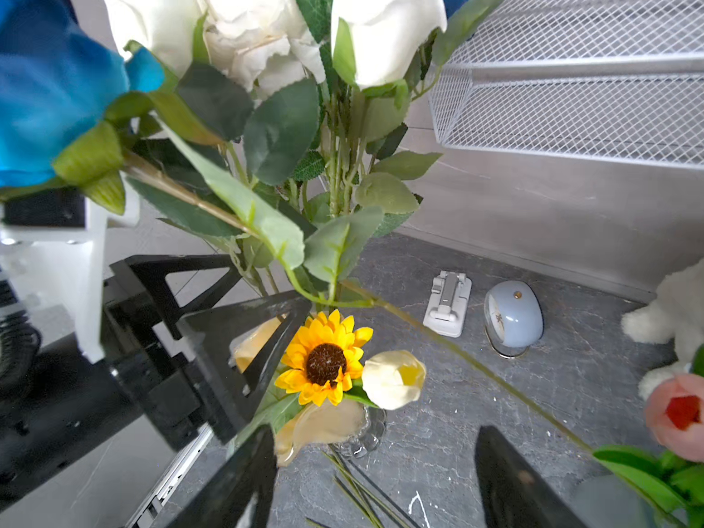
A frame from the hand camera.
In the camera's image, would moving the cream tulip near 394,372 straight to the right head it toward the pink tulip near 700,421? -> Yes.
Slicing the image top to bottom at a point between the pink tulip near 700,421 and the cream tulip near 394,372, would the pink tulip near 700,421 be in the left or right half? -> Right.
